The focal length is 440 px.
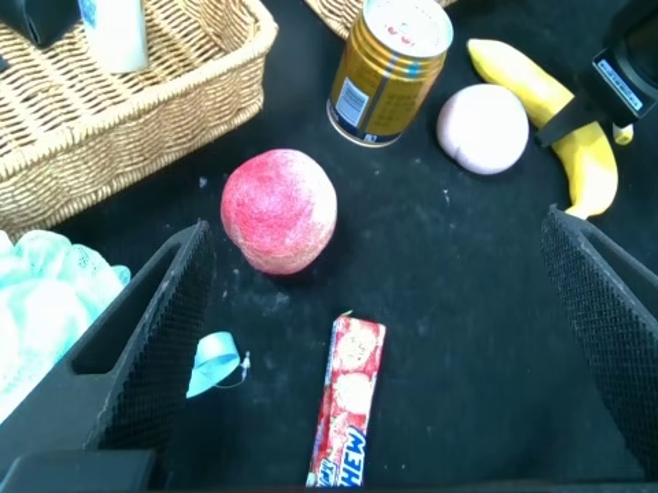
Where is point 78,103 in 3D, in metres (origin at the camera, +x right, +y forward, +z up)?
(-0.162, 0.289, 0.093)

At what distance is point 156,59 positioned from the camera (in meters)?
0.321

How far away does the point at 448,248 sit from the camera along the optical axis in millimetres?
320

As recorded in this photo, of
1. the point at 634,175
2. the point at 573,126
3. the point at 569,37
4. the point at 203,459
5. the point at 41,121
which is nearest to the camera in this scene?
the point at 203,459

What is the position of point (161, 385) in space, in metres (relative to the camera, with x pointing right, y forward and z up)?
(-0.033, 0.087, -0.027)

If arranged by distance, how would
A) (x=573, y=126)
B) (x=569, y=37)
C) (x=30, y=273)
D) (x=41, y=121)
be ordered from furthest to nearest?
(x=569, y=37) > (x=573, y=126) > (x=41, y=121) > (x=30, y=273)

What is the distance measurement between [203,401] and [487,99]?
282 millimetres

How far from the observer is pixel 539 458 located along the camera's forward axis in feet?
0.901

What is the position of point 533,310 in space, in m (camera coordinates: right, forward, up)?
(0.148, 0.316, -0.046)

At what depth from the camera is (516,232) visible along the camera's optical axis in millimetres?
338

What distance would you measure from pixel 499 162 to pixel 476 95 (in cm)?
5.3

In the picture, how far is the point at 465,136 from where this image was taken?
1.070 feet

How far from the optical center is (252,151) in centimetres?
31.5

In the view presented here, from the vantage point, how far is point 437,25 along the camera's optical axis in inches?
10.89

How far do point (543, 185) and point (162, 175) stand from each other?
0.297 m

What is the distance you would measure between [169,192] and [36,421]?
239mm

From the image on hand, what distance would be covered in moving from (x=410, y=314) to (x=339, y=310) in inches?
1.92

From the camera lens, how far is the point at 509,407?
28.3 centimetres

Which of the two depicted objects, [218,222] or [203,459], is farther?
[218,222]

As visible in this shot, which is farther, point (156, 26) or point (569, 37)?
point (569, 37)

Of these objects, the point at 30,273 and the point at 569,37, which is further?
the point at 569,37

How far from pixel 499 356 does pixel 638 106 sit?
0.190 metres

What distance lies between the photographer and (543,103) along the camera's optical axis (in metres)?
0.365
